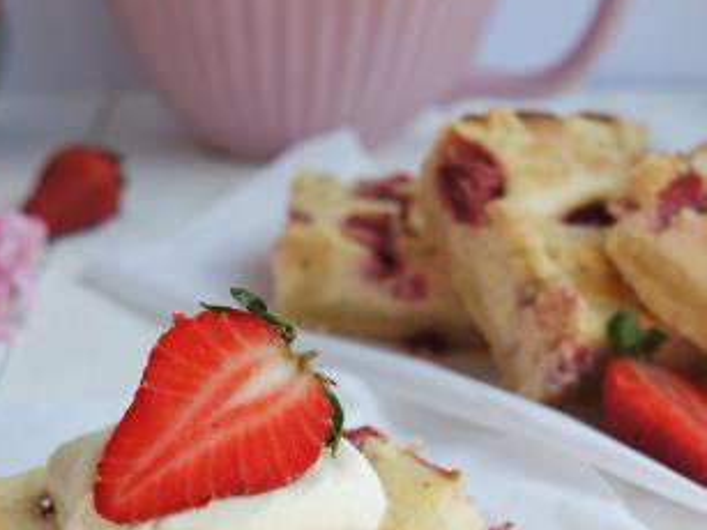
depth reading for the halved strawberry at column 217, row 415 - 0.351 meters
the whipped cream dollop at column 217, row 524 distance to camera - 0.346 meters
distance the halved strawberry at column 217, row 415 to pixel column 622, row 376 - 0.099 meters
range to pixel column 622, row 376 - 0.421 meters
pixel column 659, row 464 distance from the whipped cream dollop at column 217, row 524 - 0.098 meters
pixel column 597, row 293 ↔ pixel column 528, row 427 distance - 0.031 meters
